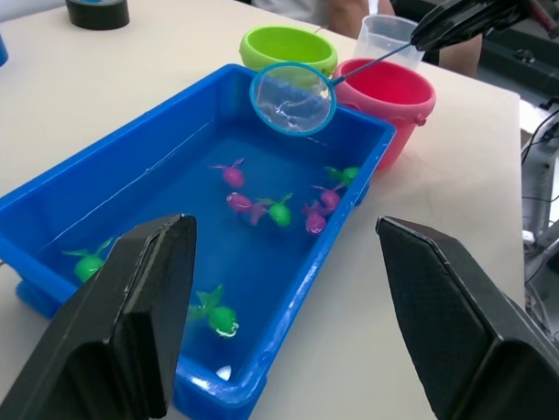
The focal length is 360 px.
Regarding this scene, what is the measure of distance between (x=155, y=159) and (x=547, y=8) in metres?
0.335

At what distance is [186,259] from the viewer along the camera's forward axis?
8.6cm

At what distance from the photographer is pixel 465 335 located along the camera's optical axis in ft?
0.200

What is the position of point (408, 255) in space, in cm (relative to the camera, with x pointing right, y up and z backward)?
(2.9, -1.0, -8.2)

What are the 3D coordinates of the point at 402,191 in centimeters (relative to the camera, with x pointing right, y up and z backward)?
(14.5, 2.2, -42.4)

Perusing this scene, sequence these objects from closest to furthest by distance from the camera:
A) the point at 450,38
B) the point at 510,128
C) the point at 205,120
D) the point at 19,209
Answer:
the point at 19,209
the point at 450,38
the point at 205,120
the point at 510,128

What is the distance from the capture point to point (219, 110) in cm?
40.1

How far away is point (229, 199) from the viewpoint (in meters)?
0.335

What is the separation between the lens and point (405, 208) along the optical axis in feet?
1.320

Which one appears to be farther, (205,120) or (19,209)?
(205,120)

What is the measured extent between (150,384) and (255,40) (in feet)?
1.508

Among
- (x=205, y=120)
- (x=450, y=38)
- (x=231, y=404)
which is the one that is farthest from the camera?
(x=205, y=120)

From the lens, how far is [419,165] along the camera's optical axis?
0.469 m

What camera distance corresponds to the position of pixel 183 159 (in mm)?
370

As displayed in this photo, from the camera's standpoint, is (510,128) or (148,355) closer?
(148,355)

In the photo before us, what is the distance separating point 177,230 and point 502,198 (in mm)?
478

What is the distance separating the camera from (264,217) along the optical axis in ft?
1.089

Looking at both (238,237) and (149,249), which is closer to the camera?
(149,249)

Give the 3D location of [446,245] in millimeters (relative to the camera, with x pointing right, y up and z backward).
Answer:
(34, -7, -72)

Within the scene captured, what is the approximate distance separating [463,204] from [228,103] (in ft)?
0.984

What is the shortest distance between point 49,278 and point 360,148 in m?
0.293

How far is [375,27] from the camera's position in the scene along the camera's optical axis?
509 millimetres

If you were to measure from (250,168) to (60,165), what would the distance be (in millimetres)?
181
